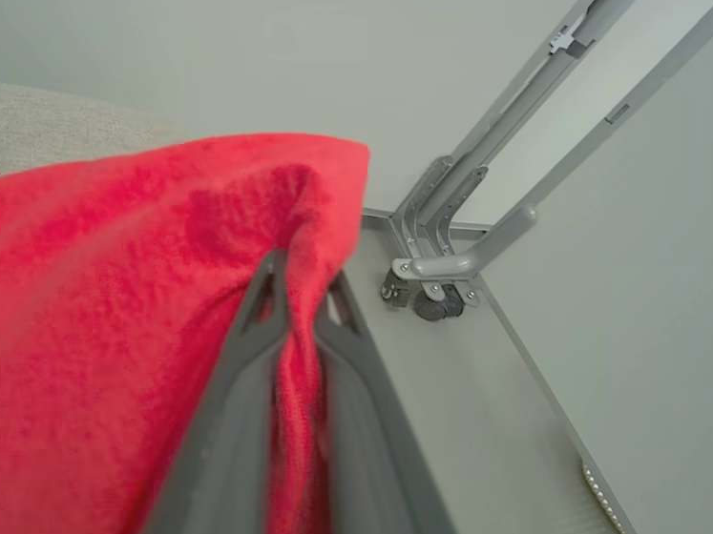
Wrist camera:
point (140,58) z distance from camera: 57.0 centimetres.
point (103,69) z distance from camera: 56.2 centimetres.
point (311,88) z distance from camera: 70.2 centimetres.
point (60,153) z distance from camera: 27.5 centimetres.
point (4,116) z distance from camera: 27.0 centimetres.
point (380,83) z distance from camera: 73.9 centimetres.
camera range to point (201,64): 60.6 centimetres.
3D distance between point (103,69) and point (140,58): 5.0 centimetres.
